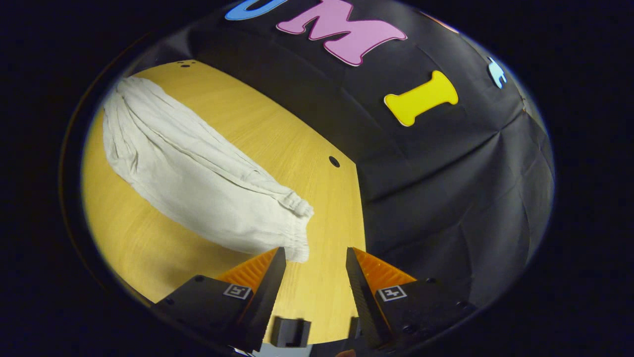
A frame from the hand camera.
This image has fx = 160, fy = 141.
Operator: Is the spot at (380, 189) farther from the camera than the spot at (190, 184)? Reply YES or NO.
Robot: YES
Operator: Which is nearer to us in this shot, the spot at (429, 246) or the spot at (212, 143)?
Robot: the spot at (212, 143)
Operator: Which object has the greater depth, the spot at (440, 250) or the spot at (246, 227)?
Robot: the spot at (440, 250)
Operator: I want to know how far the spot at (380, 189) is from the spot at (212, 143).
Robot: 0.711 m
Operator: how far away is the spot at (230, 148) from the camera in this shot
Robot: 0.279 m
